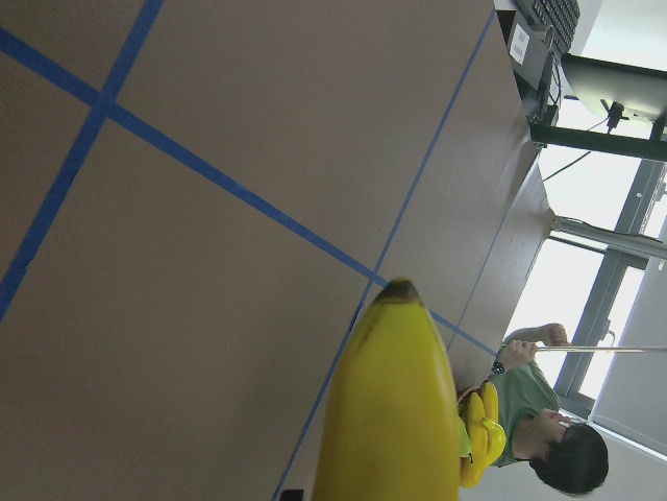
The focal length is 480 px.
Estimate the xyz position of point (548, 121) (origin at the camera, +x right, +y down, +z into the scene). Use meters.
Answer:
(0.558, -0.340, 1.256)

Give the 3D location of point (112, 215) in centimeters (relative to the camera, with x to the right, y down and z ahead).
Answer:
(-14.3, -2.4, 31.2)

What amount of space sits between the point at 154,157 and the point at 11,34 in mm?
103

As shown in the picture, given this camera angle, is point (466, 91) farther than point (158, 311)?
Yes

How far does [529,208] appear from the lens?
108.2cm

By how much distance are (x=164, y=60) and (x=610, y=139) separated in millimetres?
997

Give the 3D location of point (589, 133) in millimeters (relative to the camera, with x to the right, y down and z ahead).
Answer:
(553, -258, 1045)

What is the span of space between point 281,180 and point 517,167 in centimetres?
64.6

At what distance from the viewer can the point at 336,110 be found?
0.456m

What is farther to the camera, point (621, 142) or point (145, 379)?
point (621, 142)

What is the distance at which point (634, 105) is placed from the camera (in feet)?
3.069

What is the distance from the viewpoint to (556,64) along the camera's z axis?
1132 millimetres

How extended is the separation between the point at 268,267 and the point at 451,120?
35.3 cm

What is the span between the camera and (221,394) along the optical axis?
0.451m

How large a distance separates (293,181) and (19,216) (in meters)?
0.224

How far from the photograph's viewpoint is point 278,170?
420 mm

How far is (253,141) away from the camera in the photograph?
15.26 inches

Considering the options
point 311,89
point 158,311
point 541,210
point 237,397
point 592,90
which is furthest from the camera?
point 541,210

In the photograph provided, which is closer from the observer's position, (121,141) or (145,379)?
(121,141)

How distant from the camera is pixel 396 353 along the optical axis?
133mm

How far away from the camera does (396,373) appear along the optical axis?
13.1cm

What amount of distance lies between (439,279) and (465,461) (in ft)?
1.334

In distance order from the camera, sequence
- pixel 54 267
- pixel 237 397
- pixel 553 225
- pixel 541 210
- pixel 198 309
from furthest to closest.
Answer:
pixel 553 225 → pixel 541 210 → pixel 237 397 → pixel 198 309 → pixel 54 267
